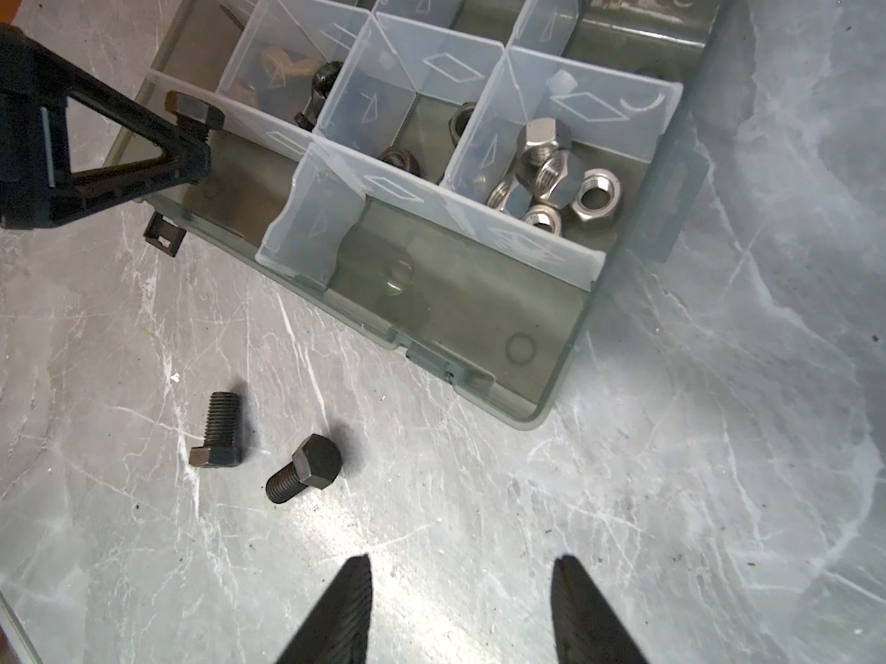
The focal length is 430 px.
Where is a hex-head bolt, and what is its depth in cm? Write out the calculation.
Position in the image: (311, 470)
Opposite edges: (279, 503), (334, 444)
Apparent span = sqrt((334 - 279)^2 + (503 - 444)^2) = 81 px
Real span: about 4.3 cm
Depth = focal length * real span / apparent span = 430 * 4.3 / 81 = 22.8 cm
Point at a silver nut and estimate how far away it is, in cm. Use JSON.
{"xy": [544, 137], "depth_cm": 20.2}
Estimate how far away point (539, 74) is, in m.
0.182
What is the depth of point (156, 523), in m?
0.272
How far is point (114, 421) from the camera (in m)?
0.296
